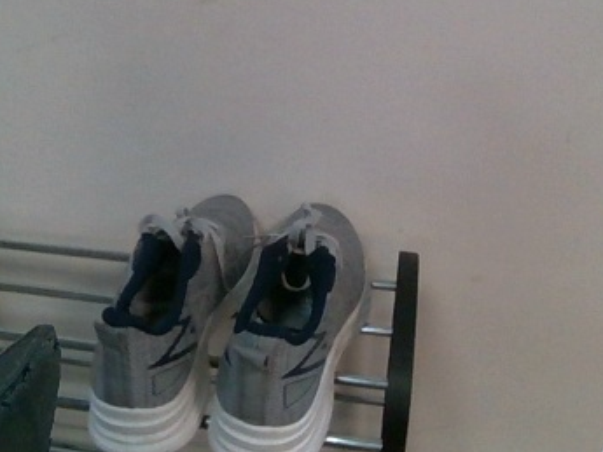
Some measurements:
* **front-most of pixel (159, 84), pixel (191, 353):** pixel (191, 353)
* **est. distance pixel (394, 34) to pixel (509, 177):** 6 inches
* **pixel (191, 353) to pixel (159, 84) straight line:** 9 inches
* **measured depth of pixel (539, 271):** 25 inches
